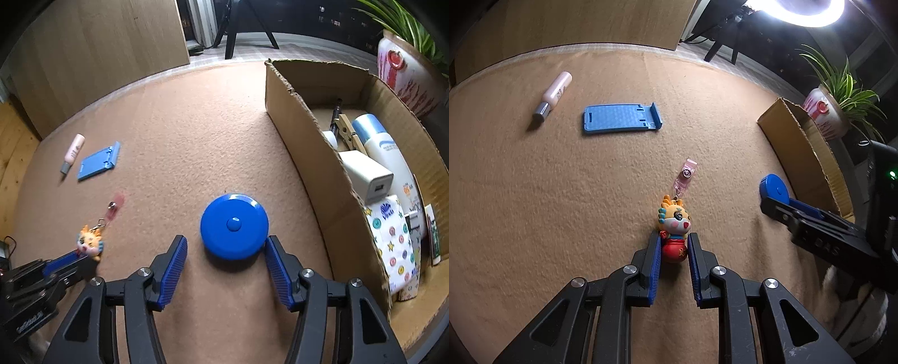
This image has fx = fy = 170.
1. The white charger at pixel column 367, row 174 closer than the wooden clothespin at pixel column 349, row 131?
Yes
2. distance the open cardboard box at pixel column 297, row 131 and the surface at column 168, row 207
Report lengths in centimeters. Reply in plain English.
The distance separating the open cardboard box at pixel column 297, row 131 and the surface at column 168, row 207 is roughly 12.5 cm.
3. Need depth of the open cardboard box at pixel column 297, row 131 from the camera. Report lengths in centimeters. Reply in plain English.
The open cardboard box at pixel column 297, row 131 has a depth from the camera of 11.9 cm.
4. What's the straight distance from the white charger at pixel column 367, row 174 over to the wooden clothespin at pixel column 349, row 131 in centimeters? Reply in plain English.
Measured point to point, the white charger at pixel column 367, row 174 and the wooden clothespin at pixel column 349, row 131 are 6.9 cm apart.
5. Camera distance of the round blue tape measure at pixel column 234, row 225 in centimeters? Reply in plain English.
Measured from the camera, the round blue tape measure at pixel column 234, row 225 is 12.0 cm away.
6. Which one is more in the foreground, the surface at column 168, row 207 or the surface at column 322, row 228? Reply in plain English.
Between the surface at column 168, row 207 and the surface at column 322, row 228, the one that comes first in depth is the surface at column 322, row 228.
7. What's the camera's distance to the surface at column 154, row 184 in centimeters? Reply in plain English.
The image puts the surface at column 154, row 184 at a depth of 16.0 cm.
